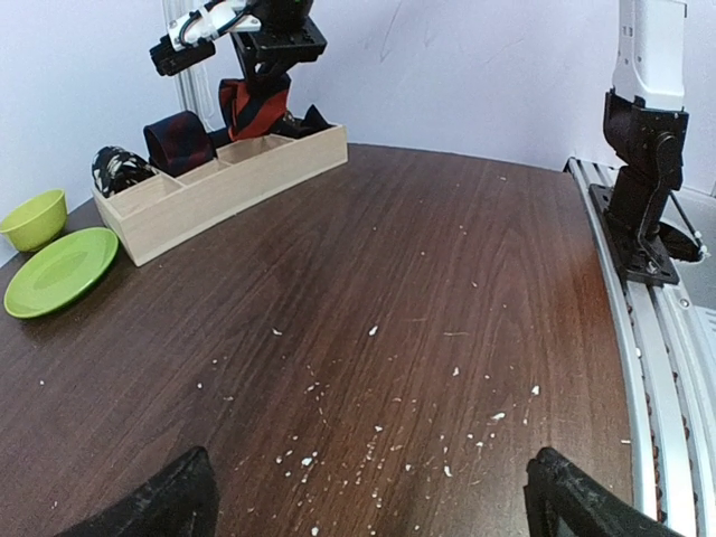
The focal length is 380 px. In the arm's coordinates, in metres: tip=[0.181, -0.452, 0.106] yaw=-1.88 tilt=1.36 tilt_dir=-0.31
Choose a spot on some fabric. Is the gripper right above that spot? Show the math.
Fabric: pixel (180, 145)
Where the gripper would land: below the picture
Error right in the picture ≈ -0.227 m
Error up in the picture ≈ 0.364 m
Picture right, in the arm's axes = (cos(yaw), sin(yaw)) = (cos(-1.88), sin(-1.88)) = (-0.304, -0.953)
Picture up, in the arm's axes = (-sin(yaw), cos(yaw)) = (0.953, -0.304)
Move = error right × picture right + error up × picture up = -0.227 × (-0.304, -0.953) + 0.364 × (0.953, -0.304) = (0.416, 0.106) m
New position = tip + move = (0.181, -0.452) + (0.416, 0.106) = (0.597, -0.346) m
Length of the move = √(0.416² + 0.106²) = 0.429 m
Lined up (within 0.02 m)? 0.429 ≥ 0.02, so no
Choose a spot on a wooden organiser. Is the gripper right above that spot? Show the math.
Wooden organiser: pixel (162, 212)
Where the gripper would land: below the picture
Error right in the picture ≈ -0.206 m
Error up in the picture ≈ 0.261 m
Picture right, in the arm's axes = (cos(yaw), sin(yaw)) = (cos(-1.88), sin(-1.88)) = (-0.304, -0.953)
Picture up, in the arm's axes = (-sin(yaw), cos(yaw)) = (0.953, -0.304)
Move = error right × picture right + error up × picture up = -0.206 × (-0.304, -0.953) + 0.261 × (0.953, -0.304) = (0.311, 0.117) m
New position = tip + move = (0.181, -0.452) + (0.311, 0.117) = (0.492, -0.335) m
Length of the move = √(0.311² + 0.117²) = 0.332 m
Lined up (within 0.02 m)? 0.332 ≥ 0.02, so no
